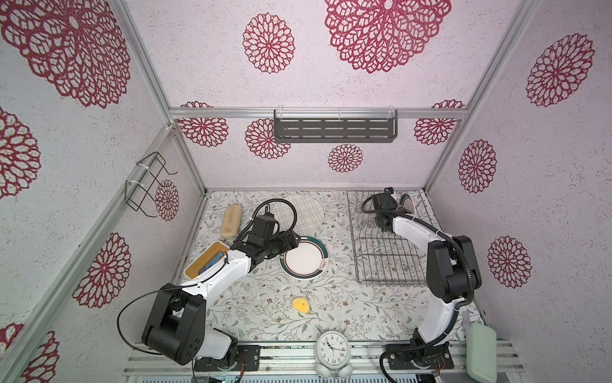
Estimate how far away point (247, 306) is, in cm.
86.7
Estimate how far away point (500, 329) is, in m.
0.795
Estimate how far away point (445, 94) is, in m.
0.912
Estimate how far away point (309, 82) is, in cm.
87.2
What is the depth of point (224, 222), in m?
1.077
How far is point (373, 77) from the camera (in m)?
0.858
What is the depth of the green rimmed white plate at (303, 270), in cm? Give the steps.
Physical size ≈ 15.5 cm
Edge pixels: (283, 270), (323, 270)
Size in pixels = 323 − 283 = 40 px
Focal length ≈ 240 px
Distance = focal length × physical size ÷ size in pixels = 240 × 15.5 ÷ 40 = 93.0 cm
